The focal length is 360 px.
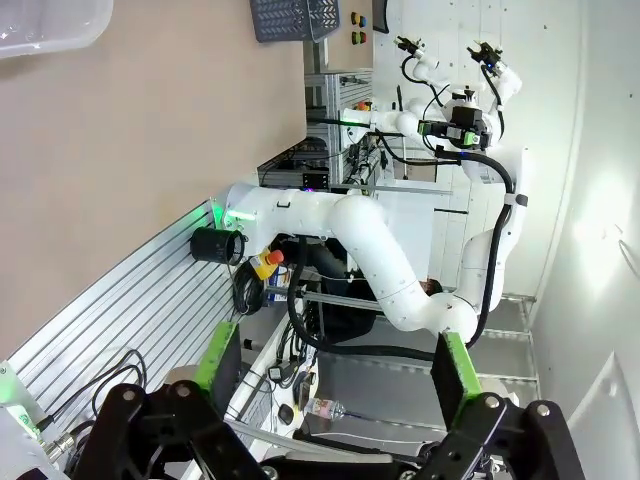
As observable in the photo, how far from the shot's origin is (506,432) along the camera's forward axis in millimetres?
83

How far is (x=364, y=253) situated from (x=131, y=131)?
1.851 ft

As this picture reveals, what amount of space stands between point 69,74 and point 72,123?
0.193ft

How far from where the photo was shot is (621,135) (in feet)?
6.530

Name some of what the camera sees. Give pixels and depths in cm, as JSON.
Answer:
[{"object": "basket", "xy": [295, 18], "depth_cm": 60.9}]

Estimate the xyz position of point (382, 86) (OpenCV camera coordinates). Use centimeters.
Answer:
(56.8, -145.4, 307.6)

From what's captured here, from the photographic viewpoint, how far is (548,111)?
8.913ft

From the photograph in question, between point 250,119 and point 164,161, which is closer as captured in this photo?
point 164,161

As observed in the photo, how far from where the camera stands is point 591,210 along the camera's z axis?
2.495 m

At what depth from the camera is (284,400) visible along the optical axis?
1.163 meters

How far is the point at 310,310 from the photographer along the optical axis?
132.7 cm

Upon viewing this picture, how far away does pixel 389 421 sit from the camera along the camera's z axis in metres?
2.832

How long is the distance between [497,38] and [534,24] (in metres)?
0.414

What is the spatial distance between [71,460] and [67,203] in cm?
46.0

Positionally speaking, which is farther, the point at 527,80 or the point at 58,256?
the point at 527,80

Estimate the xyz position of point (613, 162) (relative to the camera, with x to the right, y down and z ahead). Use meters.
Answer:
(2.305, -0.652, 2.131)

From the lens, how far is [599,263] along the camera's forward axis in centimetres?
230.4
